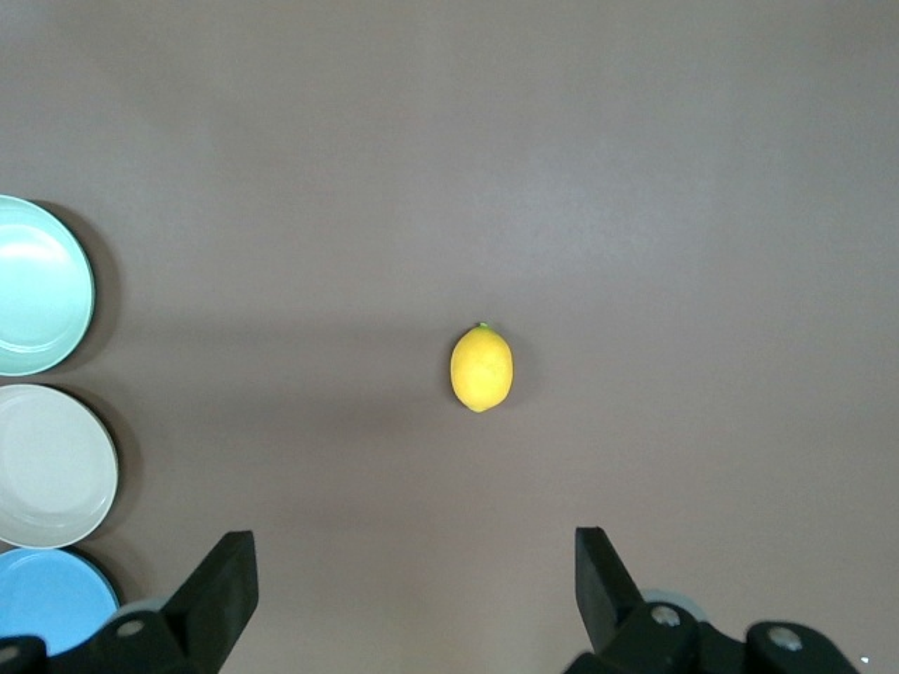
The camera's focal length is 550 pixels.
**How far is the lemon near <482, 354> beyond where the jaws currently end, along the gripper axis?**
39.6 centimetres.

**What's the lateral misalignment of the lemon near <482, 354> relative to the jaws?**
Probably 4.5 centimetres to the right.

